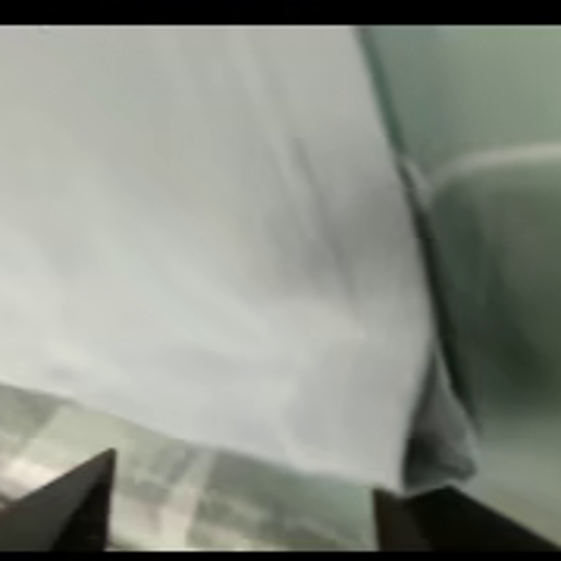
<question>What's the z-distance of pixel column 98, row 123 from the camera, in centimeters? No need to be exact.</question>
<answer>16 centimeters</answer>
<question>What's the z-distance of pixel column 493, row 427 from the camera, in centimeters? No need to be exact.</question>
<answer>16 centimeters</answer>
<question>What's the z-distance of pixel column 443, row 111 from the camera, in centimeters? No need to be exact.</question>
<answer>12 centimeters</answer>
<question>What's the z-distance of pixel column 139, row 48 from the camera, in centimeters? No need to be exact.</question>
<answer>14 centimeters</answer>
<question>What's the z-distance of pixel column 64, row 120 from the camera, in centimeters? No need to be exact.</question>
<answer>16 centimeters</answer>
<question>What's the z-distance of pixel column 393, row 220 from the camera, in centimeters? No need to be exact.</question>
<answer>14 centimeters</answer>
